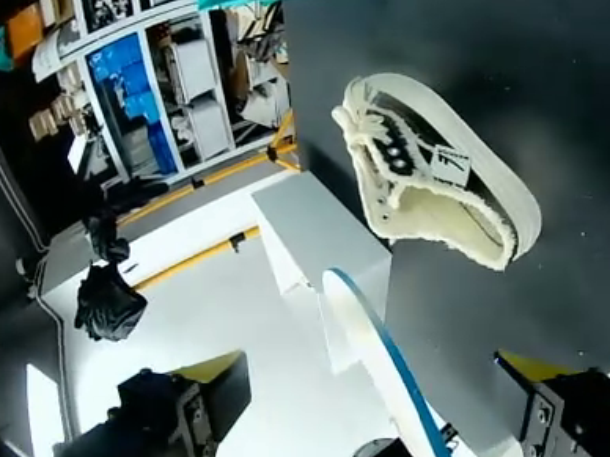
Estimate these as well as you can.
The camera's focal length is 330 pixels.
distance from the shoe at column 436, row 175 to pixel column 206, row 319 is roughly 6.4 ft
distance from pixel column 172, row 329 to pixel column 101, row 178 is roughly 5.4 ft
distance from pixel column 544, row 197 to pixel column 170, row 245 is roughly 7.9 ft
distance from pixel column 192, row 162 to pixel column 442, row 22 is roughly 7.9 ft
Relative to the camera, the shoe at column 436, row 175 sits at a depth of 0.8 ft.
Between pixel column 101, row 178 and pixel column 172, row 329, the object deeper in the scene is pixel column 101, row 178.
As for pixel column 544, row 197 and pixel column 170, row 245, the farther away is pixel column 170, row 245.
